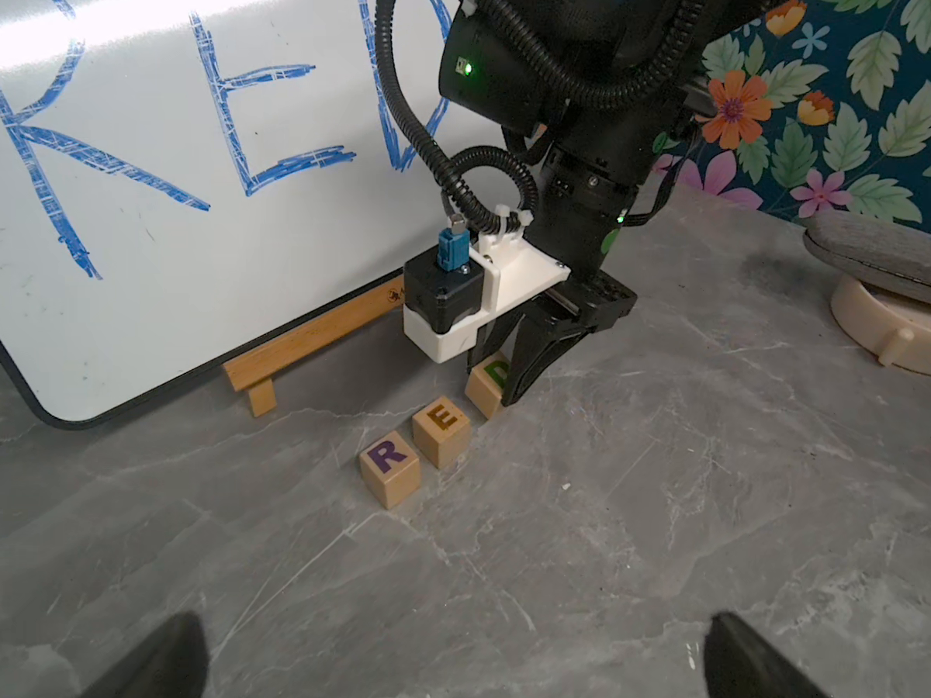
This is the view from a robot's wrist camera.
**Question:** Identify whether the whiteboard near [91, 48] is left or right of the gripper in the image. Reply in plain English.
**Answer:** Relative to the gripper, the whiteboard near [91, 48] is on the left.

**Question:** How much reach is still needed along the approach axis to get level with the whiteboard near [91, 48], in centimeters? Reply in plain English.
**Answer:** The forward distance from the fingertips along the tool axis to the whiteboard near [91, 48] is 27.5 centimeters.

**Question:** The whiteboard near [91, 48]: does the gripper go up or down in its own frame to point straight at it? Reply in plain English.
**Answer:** For pointing at the whiteboard near [91, 48], the required vertical shift in the gripper frame is up.

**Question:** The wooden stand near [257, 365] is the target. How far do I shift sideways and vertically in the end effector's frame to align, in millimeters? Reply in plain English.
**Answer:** The in-plane displacement from the gripper axis to the wooden stand near [257, 365] amounts to 145 millimeters left and 90 millimeters down.

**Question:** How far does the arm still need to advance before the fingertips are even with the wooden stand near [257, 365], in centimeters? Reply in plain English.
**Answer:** The along-axis distance from the fingertips to the wooden stand near [257, 365] works out to 25.9 centimeters.

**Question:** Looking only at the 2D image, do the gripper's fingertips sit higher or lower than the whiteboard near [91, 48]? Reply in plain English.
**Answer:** In the 2D image, the gripper's fingertips appear lower than the whiteboard near [91, 48].

